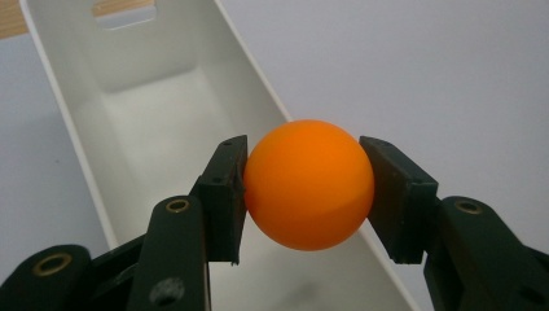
### Compute the norm of the vector from the spot at (282, 21) to the spot at (267, 249). (in cm) Answer in a sentence.
The Euclidean distance from the spot at (282, 21) to the spot at (267, 249) measures 23.8 centimeters.

### Quick one: depth of the spot at (178, 166)? (in cm) Answer in a sentence.
Relative to the camera, the spot at (178, 166) sits at a depth of 22.6 centimeters.

### I'd like the distance from the camera to the spot at (266, 49). (in cm) Answer in a sentence.
The estimated depth of the spot at (266, 49) from the camera is 28.9 centimeters.

### For the spot at (267, 249) and the spot at (377, 52), which is farther from the camera? Answer in a sentence.
Seen from the camera, of the spot at (267, 249) and the spot at (377, 52) the further one is the spot at (377, 52).

### What depth would a depth sensor at the camera report for the spot at (426, 185)? (in cm) Answer in a sentence.
Measured from the camera, the spot at (426, 185) is 7.2 centimeters away.

### Depth of the spot at (447, 202) from the viewer? (in cm) Answer in a sentence.
The estimated depth of the spot at (447, 202) from the camera is 7.1 centimeters.

### I'm checking: the spot at (282, 21) further than 60 centimeters from the camera? True or false?
false

